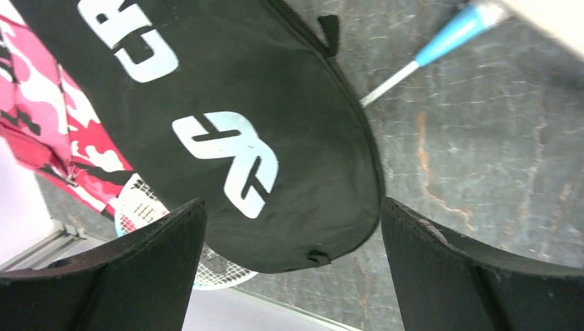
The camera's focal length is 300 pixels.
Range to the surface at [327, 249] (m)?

0.288 m

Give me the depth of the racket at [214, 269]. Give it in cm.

41.3 cm

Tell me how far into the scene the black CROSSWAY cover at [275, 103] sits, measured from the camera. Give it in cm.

24.5 cm

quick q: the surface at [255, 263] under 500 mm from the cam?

yes

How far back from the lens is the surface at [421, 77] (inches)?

9.2 in

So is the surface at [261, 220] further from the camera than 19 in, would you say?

no

